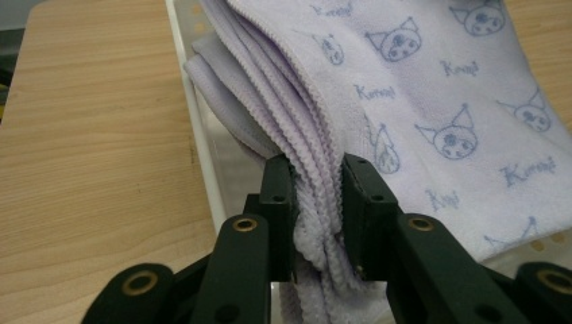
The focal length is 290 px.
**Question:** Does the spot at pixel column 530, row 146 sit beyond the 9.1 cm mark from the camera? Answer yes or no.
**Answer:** yes

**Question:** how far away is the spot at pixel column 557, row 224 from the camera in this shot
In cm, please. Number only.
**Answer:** 13.6

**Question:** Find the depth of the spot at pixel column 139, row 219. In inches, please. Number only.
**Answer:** 8.4

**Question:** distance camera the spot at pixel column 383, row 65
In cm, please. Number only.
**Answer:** 15.9

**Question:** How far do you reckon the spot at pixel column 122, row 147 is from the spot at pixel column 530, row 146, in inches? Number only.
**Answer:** 11.2

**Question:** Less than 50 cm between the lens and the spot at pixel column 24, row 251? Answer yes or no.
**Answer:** yes

